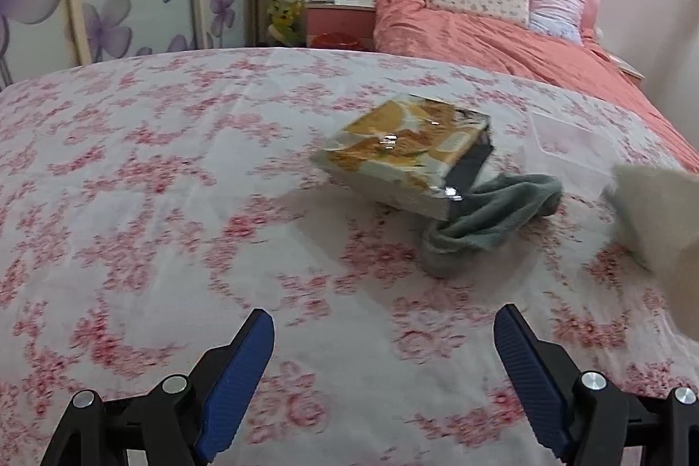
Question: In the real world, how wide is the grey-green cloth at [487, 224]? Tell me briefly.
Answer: 3.3 cm, roughly.

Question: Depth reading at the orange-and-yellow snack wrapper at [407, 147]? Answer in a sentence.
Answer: The orange-and-yellow snack wrapper at [407, 147] sits about 21.3 cm away.

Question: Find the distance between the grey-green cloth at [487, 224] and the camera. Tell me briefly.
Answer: 17.9 cm.

